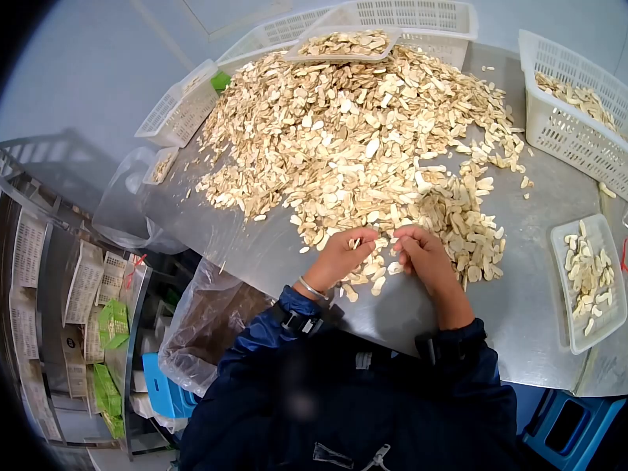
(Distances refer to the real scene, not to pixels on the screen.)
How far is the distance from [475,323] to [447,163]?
0.354 m

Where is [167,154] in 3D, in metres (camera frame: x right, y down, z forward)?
(-0.832, -0.439, 1.103)

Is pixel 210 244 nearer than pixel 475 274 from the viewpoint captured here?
No

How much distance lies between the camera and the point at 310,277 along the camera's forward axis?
38.2 centimetres

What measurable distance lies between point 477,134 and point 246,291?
106.0 cm

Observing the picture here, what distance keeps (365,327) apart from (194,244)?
574 mm

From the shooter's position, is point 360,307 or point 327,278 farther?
point 360,307

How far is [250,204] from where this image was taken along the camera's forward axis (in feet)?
2.034

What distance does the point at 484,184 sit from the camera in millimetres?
402

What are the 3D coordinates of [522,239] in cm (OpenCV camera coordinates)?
(40.8, 0.9, 34.3)

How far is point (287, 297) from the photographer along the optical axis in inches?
14.85

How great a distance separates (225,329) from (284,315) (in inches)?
27.99

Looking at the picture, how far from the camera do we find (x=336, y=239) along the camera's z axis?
0.401m

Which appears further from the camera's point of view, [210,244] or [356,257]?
[210,244]

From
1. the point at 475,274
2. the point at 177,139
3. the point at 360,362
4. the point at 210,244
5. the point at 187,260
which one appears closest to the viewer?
the point at 475,274

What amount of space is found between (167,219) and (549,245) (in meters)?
1.229

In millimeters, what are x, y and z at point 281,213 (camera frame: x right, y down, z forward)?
(-81, -55, 587)

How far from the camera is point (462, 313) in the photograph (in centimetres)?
28.8

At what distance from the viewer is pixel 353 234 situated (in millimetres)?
404

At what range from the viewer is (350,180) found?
1.659 ft

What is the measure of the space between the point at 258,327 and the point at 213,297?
536 millimetres

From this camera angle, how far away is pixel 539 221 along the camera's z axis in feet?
1.089

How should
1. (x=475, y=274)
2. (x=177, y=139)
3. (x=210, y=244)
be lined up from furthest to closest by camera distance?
(x=177, y=139), (x=210, y=244), (x=475, y=274)
